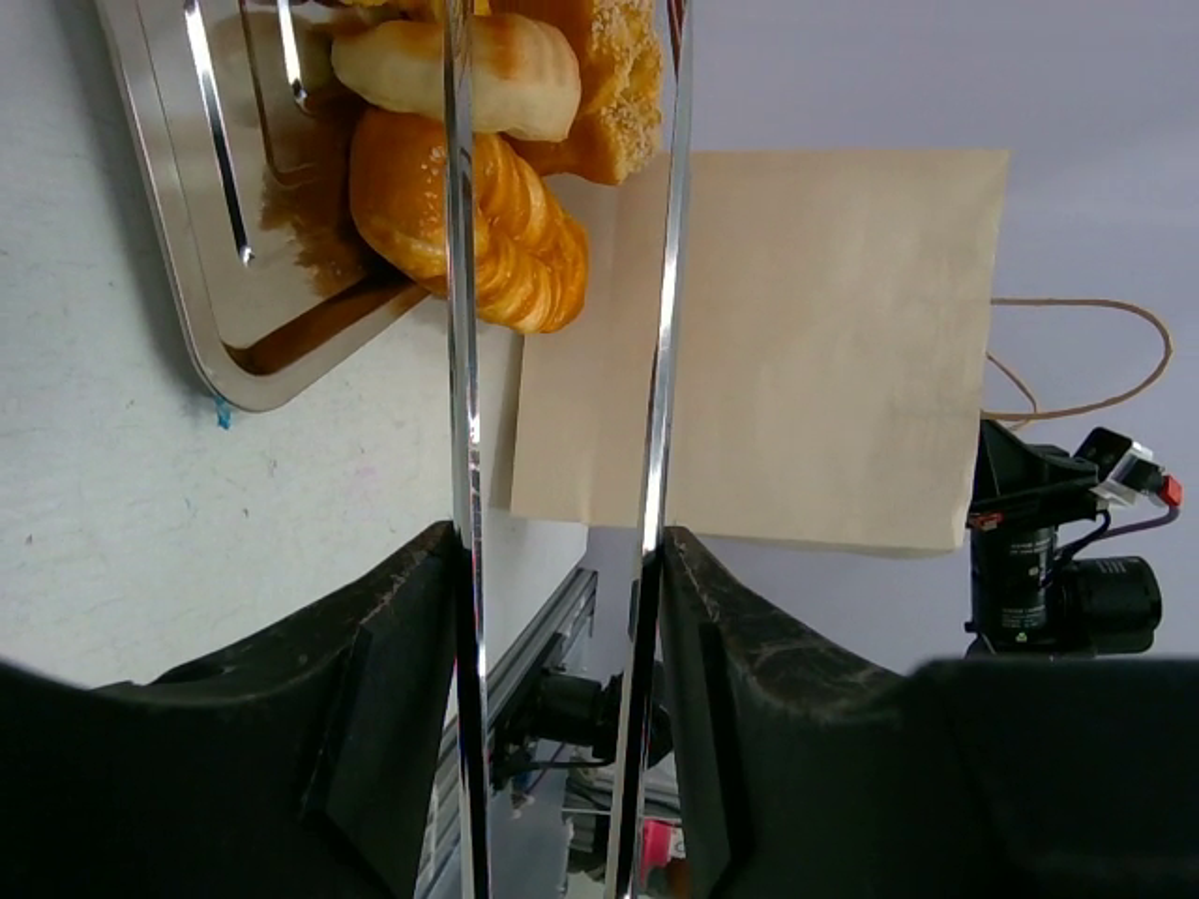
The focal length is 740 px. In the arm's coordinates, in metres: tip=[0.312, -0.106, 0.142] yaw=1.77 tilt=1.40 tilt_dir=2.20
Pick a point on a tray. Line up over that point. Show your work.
Tray: at (244, 120)
Spot straight below the gripper: (31, 482)
Offset right in the image: about 0.102 m
Offset up in the image: about 0.075 m
Image right, in the arm's axes = (cos(yaw), sin(yaw)) = (cos(1.77), sin(1.77)) = (-0.198, 0.980)
Image up, in the arm's axes = (-sin(yaw), cos(yaw)) = (-0.980, -0.198)
Move = offset right * image right + offset up * image up = 0.102 * (-0.198, 0.980) + 0.075 * (-0.980, -0.198) = (-0.094, 0.085) m
Target = tip + move = (0.312, -0.106) + (-0.094, 0.085) = (0.218, -0.021) m
Length of the move = sqrt((-0.094)^2 + 0.085^2) = 0.127 m
Lined up already (within 0.02 m)? 0.127 >= 0.02, so no
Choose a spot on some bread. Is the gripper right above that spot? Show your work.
Bread: at (534, 223)
Spot straight below the gripper: (31, 482)
Offset right in the image: about 0.275 m
Offset up in the image: about 0.019 m
Image right, in the arm's axes = (cos(yaw), sin(yaw)) = (cos(1.77), sin(1.77)) = (-0.198, 0.980)
Image up, in the arm's axes = (-sin(yaw), cos(yaw)) = (-0.980, -0.198)
Move = offset right * image right + offset up * image up = 0.275 * (-0.198, 0.980) + 0.019 * (-0.980, -0.198) = (-0.073, 0.266) m
Target = tip + move = (0.312, -0.106) + (-0.073, 0.266) = (0.239, 0.160) m
Length of the move = sqrt((-0.073)^2 + 0.266^2) = 0.276 m
Lined up (within 0.02 m)? 0.276 >= 0.02, so no
